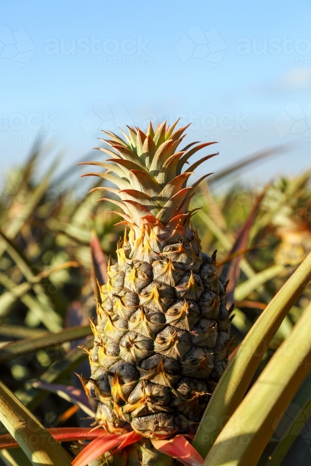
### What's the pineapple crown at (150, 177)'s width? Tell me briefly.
About 10.6 cm, judging by the image.

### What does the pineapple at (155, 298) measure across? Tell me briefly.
About 9.7 cm, judging by the image.

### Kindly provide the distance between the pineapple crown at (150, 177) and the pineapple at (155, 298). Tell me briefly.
Somewhere around 9.9 cm.

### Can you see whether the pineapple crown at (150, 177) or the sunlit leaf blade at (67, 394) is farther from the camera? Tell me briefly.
The sunlit leaf blade is further away.

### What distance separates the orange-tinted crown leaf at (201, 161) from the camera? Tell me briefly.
Somewhere near 48.6 cm.

